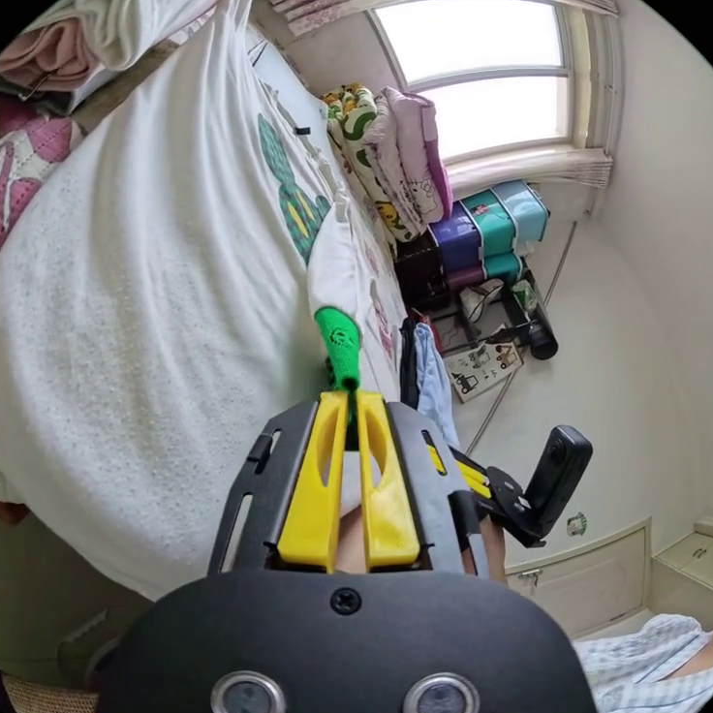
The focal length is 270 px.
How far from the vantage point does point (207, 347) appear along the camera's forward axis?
0.555ft

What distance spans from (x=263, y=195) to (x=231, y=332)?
0.206 meters

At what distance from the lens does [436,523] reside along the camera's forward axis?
6.3 cm

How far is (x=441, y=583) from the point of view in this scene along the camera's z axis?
43 millimetres

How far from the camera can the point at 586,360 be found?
222.0 cm

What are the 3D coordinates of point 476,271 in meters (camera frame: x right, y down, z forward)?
(1.140, -0.829, 2.425)

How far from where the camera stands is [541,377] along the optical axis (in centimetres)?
237.3

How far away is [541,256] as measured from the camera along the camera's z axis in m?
2.701

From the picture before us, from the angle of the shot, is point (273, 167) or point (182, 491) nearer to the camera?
point (182, 491)

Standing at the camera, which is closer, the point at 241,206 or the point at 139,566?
the point at 139,566

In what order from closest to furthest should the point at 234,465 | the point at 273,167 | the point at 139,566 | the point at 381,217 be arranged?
the point at 139,566, the point at 234,465, the point at 273,167, the point at 381,217

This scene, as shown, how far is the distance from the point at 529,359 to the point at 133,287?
301.6 centimetres

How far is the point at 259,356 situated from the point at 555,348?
9.393 feet

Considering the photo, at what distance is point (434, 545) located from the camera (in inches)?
2.26

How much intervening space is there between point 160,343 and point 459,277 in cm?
270.0

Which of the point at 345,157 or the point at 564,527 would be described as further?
the point at 564,527

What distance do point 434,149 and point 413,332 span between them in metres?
1.196

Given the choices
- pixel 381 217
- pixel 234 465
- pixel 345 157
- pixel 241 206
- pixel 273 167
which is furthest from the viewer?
pixel 381 217

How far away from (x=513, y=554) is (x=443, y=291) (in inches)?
106.66

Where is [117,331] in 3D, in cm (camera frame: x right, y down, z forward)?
(-12.4, -1.7, 10.9)

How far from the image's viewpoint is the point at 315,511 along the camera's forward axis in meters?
0.067

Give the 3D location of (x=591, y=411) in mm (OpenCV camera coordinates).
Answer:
(2327, 464, 2064)

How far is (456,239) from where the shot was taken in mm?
2131
